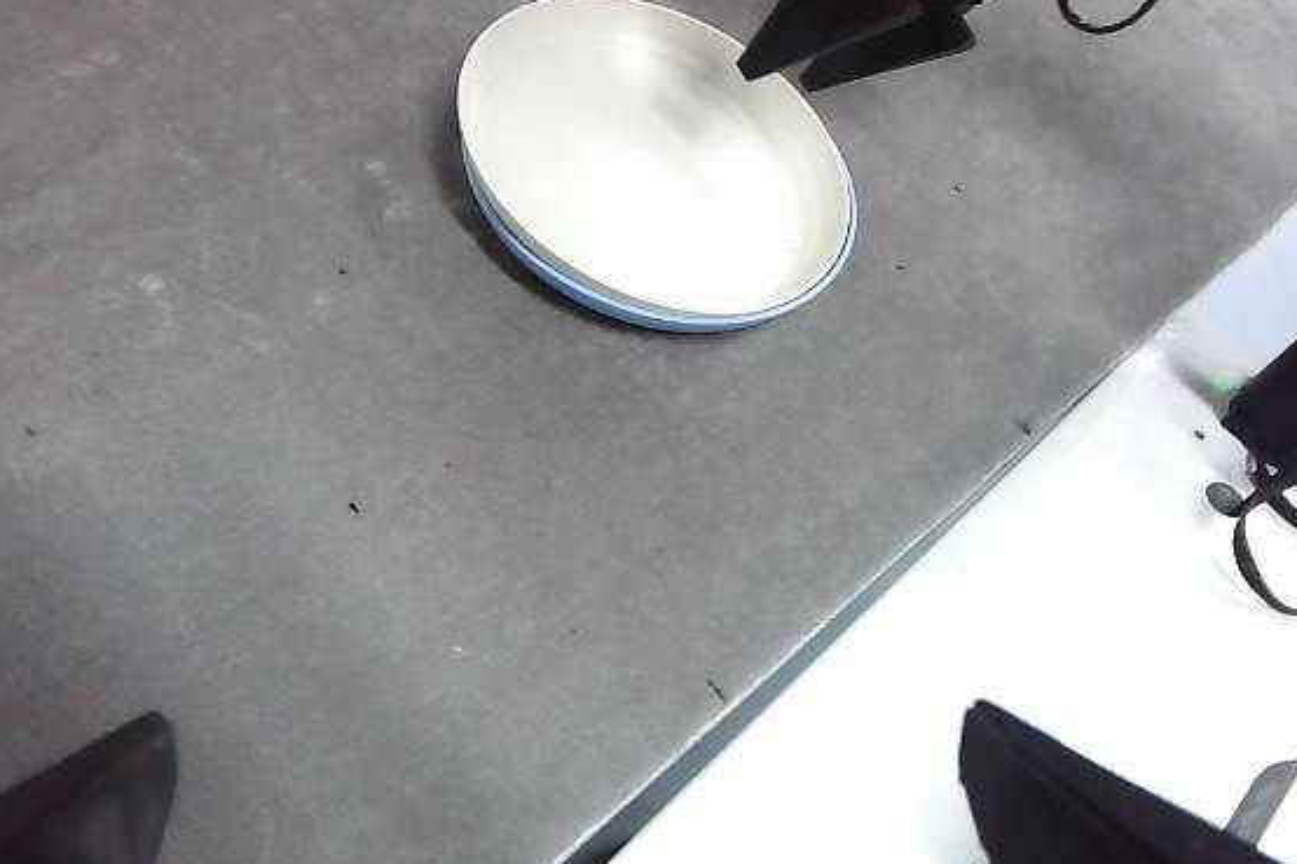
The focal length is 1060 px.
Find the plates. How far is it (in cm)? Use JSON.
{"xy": [647, 153], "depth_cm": 54.0}
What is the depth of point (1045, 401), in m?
0.523
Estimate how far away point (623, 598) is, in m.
0.421
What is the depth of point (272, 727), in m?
0.367
